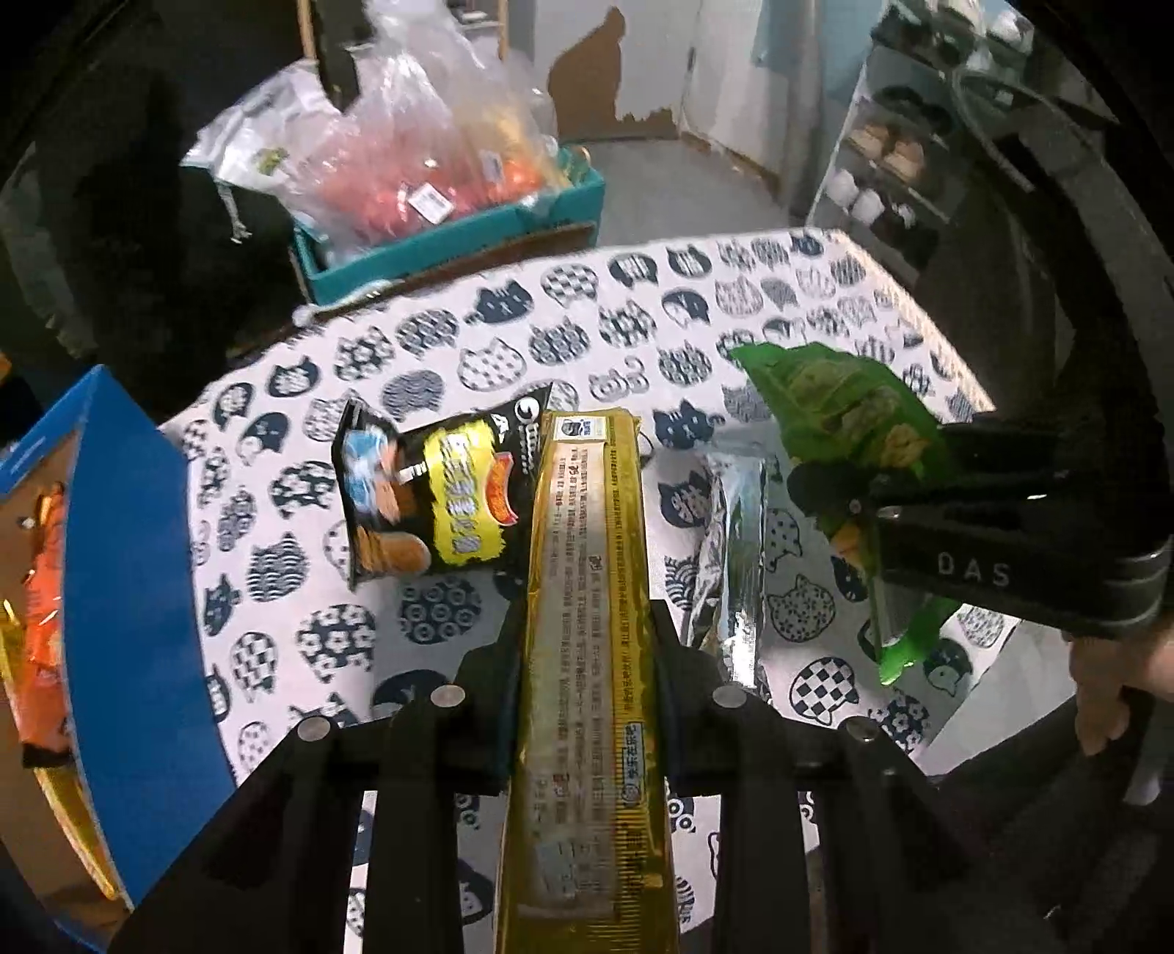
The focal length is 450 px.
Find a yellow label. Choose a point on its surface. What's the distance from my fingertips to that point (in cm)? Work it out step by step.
Where the fingertips would meet: pixel (583, 612), depth ~ 13.1 cm
Yellow label: pixel (458, 459), depth ~ 17.4 cm
Forward = object depth - fingertip depth = 17.4 - 13.1 = 4.3 cm
Right of the fingertips ~ -5.0 cm
Down from the fingertips ~ -4.9 cm
Total distance = sqrt(forward**2 + right**2 + down**2) = sqrt(4.3**2 + (-5.0)**2 + (-4.9)**2) = 8.2 cm
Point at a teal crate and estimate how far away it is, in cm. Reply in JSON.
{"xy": [475, 233], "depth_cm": 39.7}
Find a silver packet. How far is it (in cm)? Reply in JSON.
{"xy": [723, 621], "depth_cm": 19.9}
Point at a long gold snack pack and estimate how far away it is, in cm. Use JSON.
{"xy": [585, 882], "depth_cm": 5.9}
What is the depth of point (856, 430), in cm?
13.5
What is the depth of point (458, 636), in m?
0.20
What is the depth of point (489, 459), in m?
0.18
